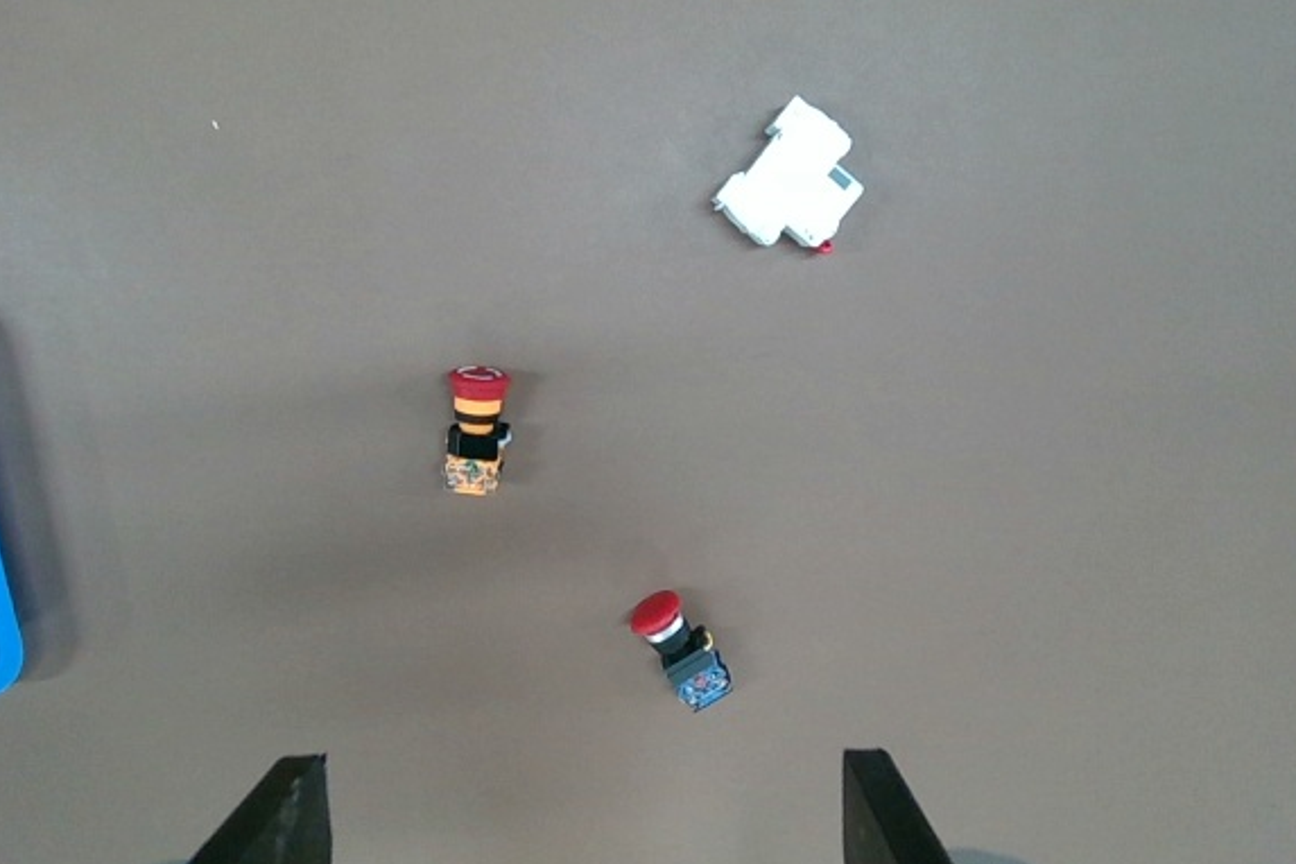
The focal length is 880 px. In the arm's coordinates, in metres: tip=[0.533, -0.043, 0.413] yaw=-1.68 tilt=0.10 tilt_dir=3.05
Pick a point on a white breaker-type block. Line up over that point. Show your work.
White breaker-type block: pixel (797, 191)
Going straight down, the gripper lands at: (618, 401)
Gap right in the picture ≈ 0.109 m
Gap up in the picture ≈ 0.128 m
Picture right, in the arm's axes = (cos(yaw), sin(yaw)) = (cos(-1.68), sin(-1.68)) = (-0.109, -0.994)
Picture up, in the arm's axes = (-sin(yaw), cos(yaw)) = (0.994, -0.109)
Move = gap right × picture right + gap up × picture up = 0.109 × (-0.109, -0.994) + 0.128 × (0.994, -0.109) = (0.115, -0.122) m
Goal = tip + move = (0.533, -0.043) + (0.115, -0.122) = (0.648, -0.165) m
Length of the move = √(0.115² + (-0.122)²) = 0.168 m
Lined up before the move (within 0.02 m)? 0.168 ≥ 0.02, so no
